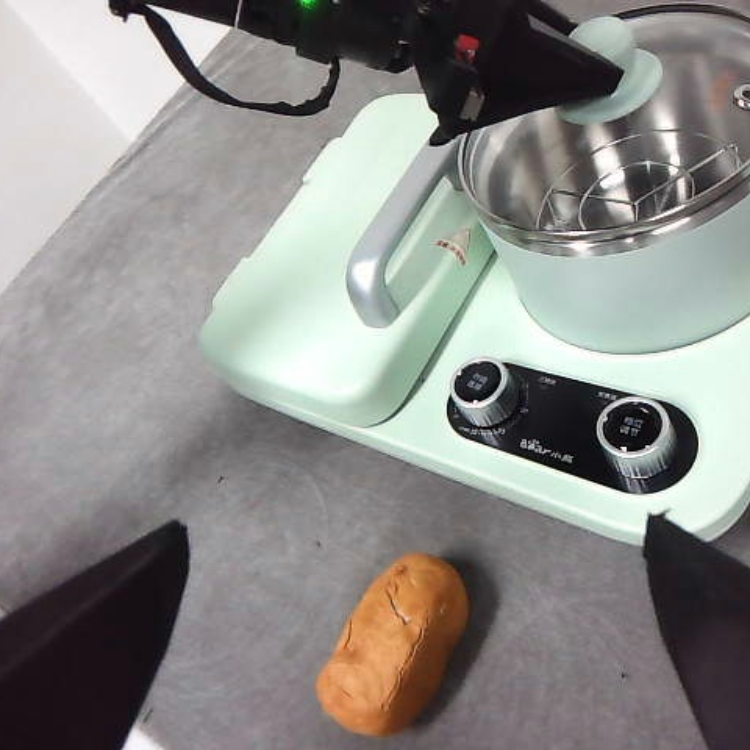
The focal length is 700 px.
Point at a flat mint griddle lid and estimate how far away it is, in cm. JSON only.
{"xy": [327, 313], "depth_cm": 43.6}
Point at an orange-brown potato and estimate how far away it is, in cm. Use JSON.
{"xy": [391, 641], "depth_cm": 34.4}
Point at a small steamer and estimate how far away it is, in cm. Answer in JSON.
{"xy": [638, 288], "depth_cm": 32.2}
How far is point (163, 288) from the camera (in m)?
0.697
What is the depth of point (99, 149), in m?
1.589
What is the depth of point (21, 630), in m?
0.085
